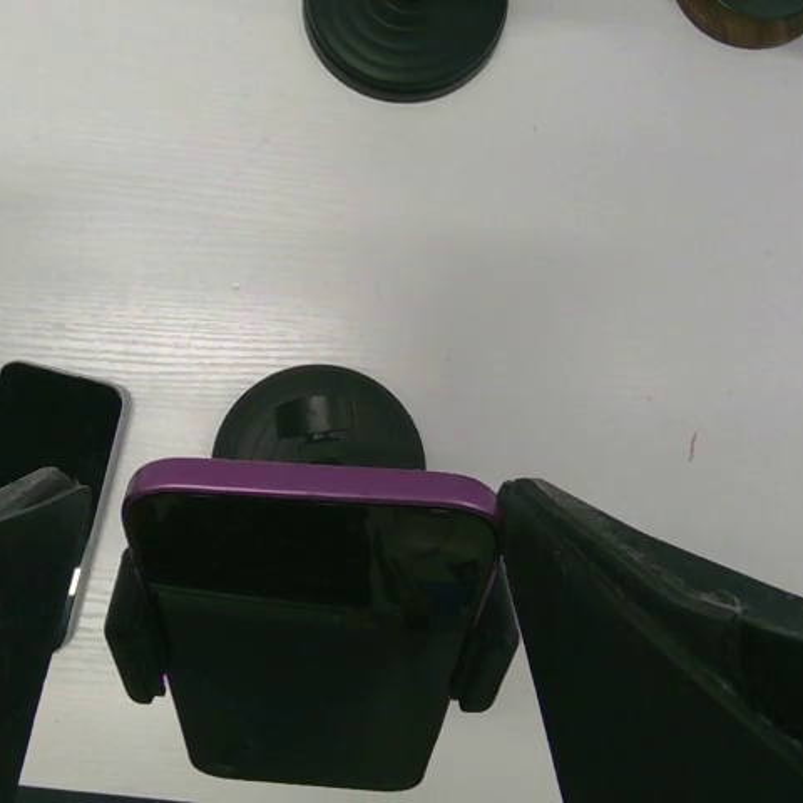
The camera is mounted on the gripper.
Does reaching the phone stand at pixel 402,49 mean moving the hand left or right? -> The phone stand at pixel 402,49? right.
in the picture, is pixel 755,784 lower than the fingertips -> Yes.
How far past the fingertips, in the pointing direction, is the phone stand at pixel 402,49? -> 311 mm more.
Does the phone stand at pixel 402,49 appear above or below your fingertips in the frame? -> In the frame, the phone stand at pixel 402,49 is above the fingertips.
